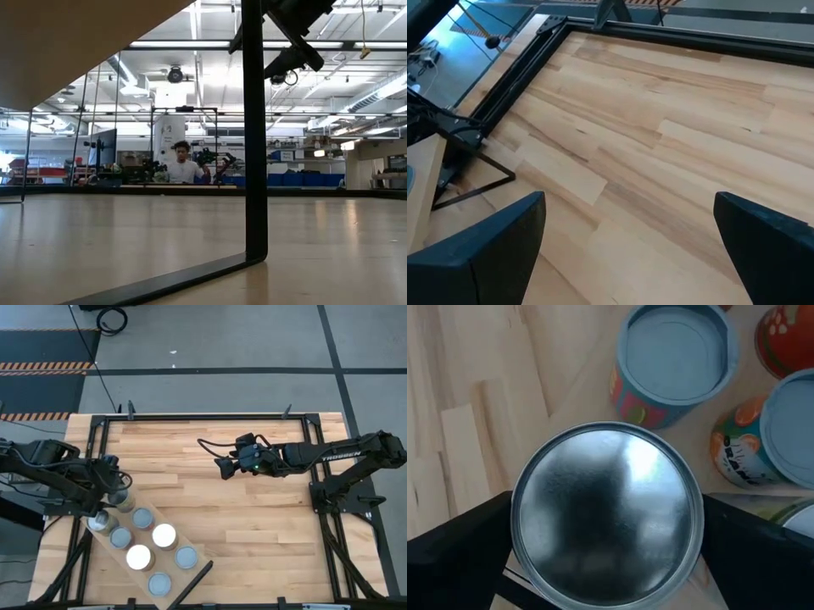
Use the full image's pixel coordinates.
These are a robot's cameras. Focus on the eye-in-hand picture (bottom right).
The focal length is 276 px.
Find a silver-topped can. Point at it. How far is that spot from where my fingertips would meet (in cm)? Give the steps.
Where the fingertips would meet: at (609, 508), depth ≈ 11.0 cm
Silver-topped can: at (606, 512), depth ≈ 9.2 cm
Ahead = object depth - fingertip depth = 9.2 - 11.0 = -1.8 cm
Right of the fingertips ≈ -0.3 cm
Down from the fingertips ≈ -0.1 cm
Total distance = sqrt(ahead^2 + right^2 + down^2) = sqrt((-1.8)^2 + (-0.3)^2 + (-0.1)^2) = 1.8 cm
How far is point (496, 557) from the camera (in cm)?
8.5
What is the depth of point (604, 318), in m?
0.373
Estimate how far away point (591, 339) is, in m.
0.369
